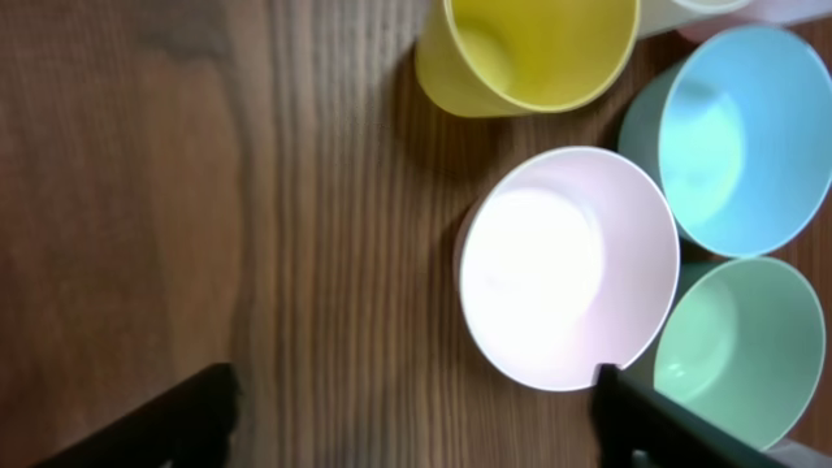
1. Pushed sideways the short way to the frame's border, which border does the blue bowl at (x=726, y=130) hit, right or left?
Right
2. If the pale green cup at (x=744, y=337) were shoved to the left across the picture, would it head toward the middle or the edge?
The middle
3. From the wrist camera's view, if the gripper slides right, is it moving toward or away from the pale green cup at (x=744, y=337)?
Toward
